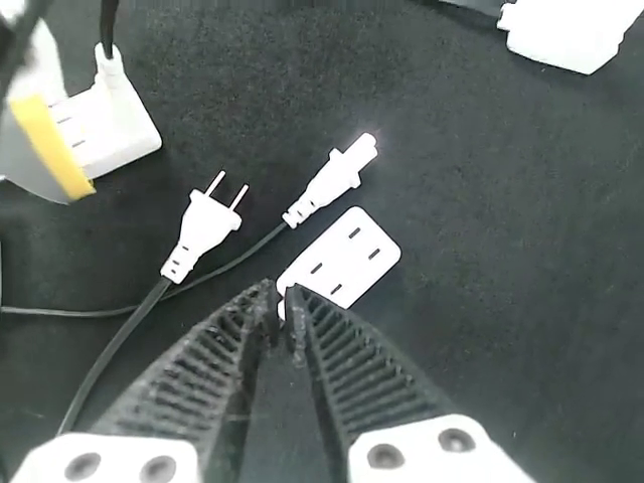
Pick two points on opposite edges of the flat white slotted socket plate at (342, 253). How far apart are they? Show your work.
Physical span ~ 2.9 cm
Opposite edges: (313, 243), (362, 293)
Span in pixels = sqrt((362 - 313)**2 + (293 - 243)**2) = 70 px
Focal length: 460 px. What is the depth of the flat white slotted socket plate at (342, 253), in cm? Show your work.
Distance from the camera = focal length * physical span / span in pixels = 460 * 2.9 / 70 = 19.1 cm
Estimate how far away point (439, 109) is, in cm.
22.4
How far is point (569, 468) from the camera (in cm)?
19.8
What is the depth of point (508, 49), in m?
0.233
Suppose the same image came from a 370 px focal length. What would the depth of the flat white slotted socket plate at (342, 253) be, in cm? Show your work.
Distance from the camera = focal length * physical span / span in pixels = 370 * 2.9 / 70 = 15.3 cm
